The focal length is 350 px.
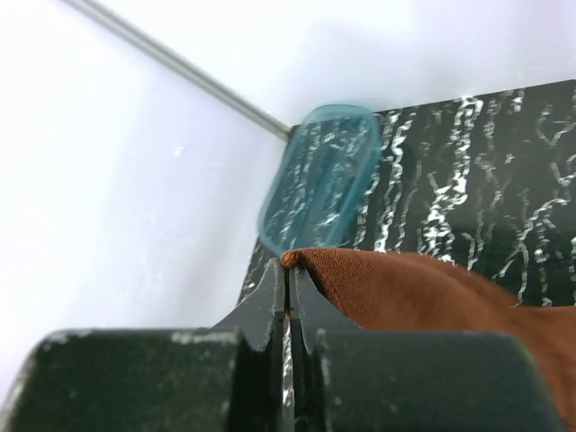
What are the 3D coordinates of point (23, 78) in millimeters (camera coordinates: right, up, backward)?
(-503, 265, -654)

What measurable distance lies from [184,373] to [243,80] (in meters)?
0.90

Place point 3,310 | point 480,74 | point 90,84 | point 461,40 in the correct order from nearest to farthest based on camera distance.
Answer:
1. point 461,40
2. point 480,74
3. point 3,310
4. point 90,84

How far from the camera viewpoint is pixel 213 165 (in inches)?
36.65

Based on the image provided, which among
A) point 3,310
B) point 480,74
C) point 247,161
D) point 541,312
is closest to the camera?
point 541,312

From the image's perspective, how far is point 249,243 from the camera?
1011 mm

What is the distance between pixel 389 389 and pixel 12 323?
87.1cm

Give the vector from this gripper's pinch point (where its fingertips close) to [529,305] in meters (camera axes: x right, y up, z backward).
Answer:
(0.339, -0.102, -0.344)

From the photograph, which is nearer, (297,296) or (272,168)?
(297,296)

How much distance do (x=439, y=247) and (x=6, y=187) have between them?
801mm

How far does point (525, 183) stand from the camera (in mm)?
548

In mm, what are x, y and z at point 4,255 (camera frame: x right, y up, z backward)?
(-544, -67, -659)

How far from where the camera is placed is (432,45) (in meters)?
0.56

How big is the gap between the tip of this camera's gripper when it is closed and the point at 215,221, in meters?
0.82

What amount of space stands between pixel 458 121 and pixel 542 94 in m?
0.13

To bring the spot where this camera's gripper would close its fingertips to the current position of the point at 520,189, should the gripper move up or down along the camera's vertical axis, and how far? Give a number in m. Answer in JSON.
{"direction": "up", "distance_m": 0.067}

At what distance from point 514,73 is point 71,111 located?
32.55 inches

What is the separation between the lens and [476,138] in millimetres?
627

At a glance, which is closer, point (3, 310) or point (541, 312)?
point (541, 312)

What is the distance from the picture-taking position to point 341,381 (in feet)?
0.10

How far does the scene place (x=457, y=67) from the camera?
0.60 m

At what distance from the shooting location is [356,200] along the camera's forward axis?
2.545 ft

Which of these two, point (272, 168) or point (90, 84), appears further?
point (272, 168)

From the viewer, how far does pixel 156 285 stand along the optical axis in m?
0.86

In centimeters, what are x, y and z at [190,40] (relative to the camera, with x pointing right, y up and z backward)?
(-21.4, 38.0, -73.8)

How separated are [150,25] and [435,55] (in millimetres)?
569

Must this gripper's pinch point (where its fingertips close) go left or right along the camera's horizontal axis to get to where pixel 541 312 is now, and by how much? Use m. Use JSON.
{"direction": "right", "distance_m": 0.328}
